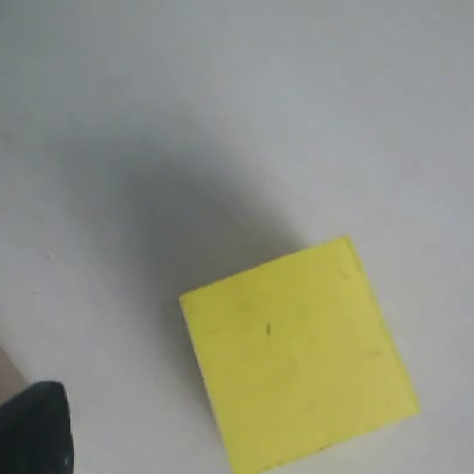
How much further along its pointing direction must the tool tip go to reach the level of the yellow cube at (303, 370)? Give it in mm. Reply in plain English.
About 56 millimetres along the axis.
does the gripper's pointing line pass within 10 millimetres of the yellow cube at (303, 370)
No
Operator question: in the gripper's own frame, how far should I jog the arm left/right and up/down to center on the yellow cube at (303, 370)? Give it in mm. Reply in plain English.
You'd move 10 millimetres to the right and 22 millimetres down.
